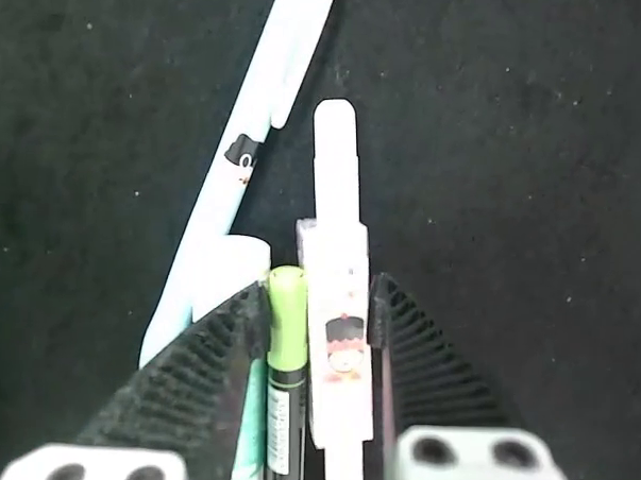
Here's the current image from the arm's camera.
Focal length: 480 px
- Range to the white pen at 336,199?
[1] 294 millimeters
[2] 63 millimeters
[3] 136 millimeters
- [3] 136 millimeters
- Pixel 120,462 and pixel 267,254: which one is nearer to the camera?
[1] pixel 267,254
[2] pixel 120,462
- [2] pixel 120,462
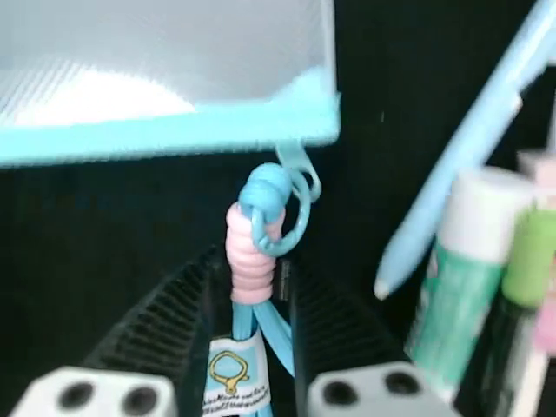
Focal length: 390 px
- Range to the white-and-green glue stick at 473,261?
[1] 112 millimeters
[2] 60 millimeters
- [1] 112 millimeters
